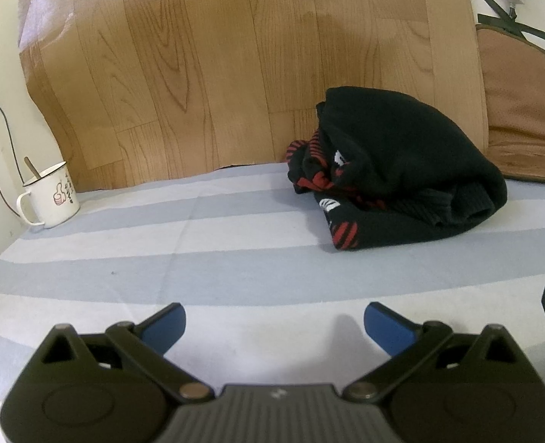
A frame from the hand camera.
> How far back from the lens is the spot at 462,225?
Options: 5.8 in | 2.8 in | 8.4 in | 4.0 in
8.4 in
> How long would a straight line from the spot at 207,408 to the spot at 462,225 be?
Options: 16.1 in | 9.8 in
9.8 in
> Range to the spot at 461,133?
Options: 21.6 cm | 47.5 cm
21.6 cm
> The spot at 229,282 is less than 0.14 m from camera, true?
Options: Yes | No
No
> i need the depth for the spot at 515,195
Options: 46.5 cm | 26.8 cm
26.8 cm
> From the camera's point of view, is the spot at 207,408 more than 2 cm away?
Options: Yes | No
Yes
